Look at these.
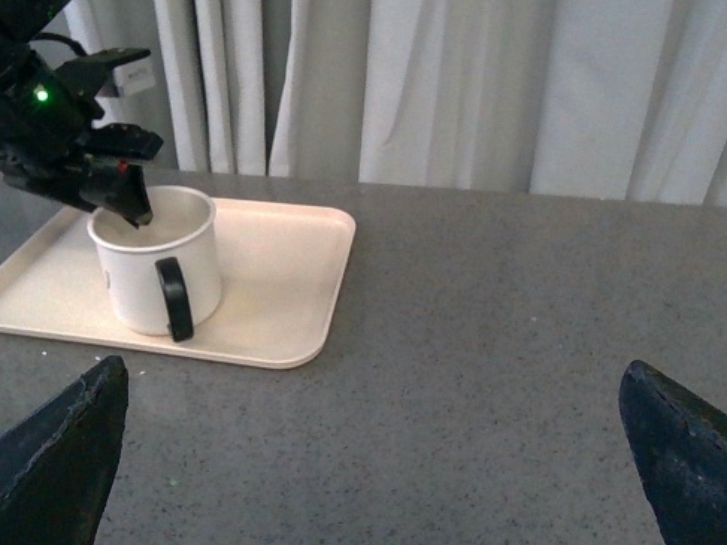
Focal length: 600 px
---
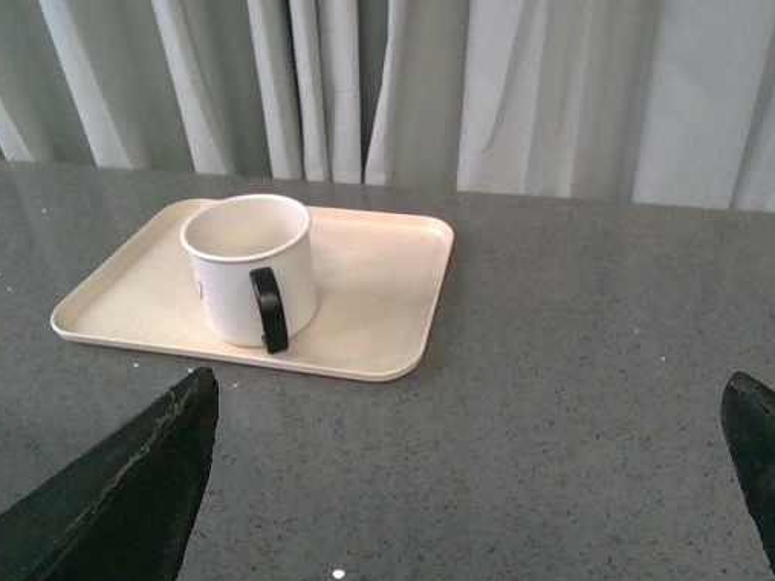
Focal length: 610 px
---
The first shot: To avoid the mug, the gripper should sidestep right.
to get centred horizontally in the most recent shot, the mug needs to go right.
